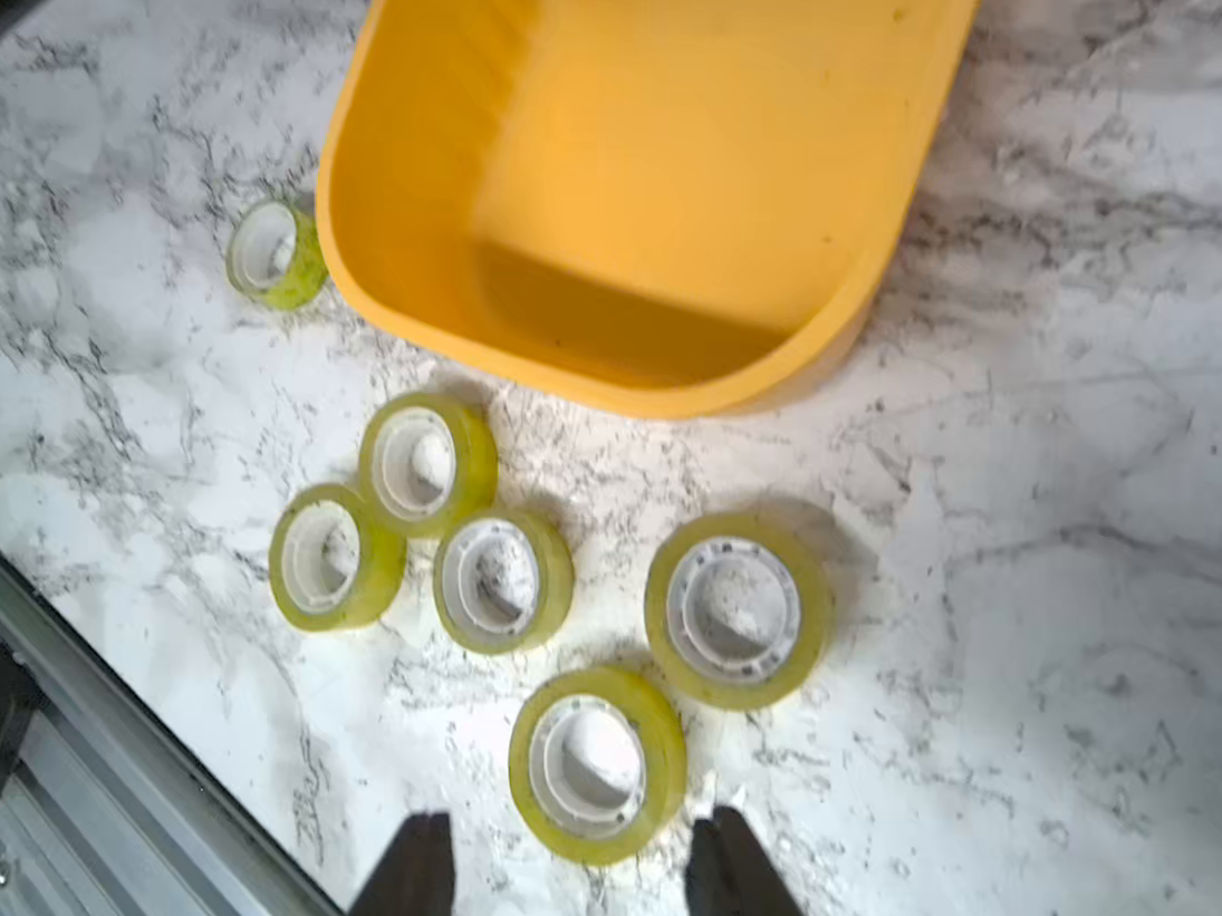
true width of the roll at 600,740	5 cm.
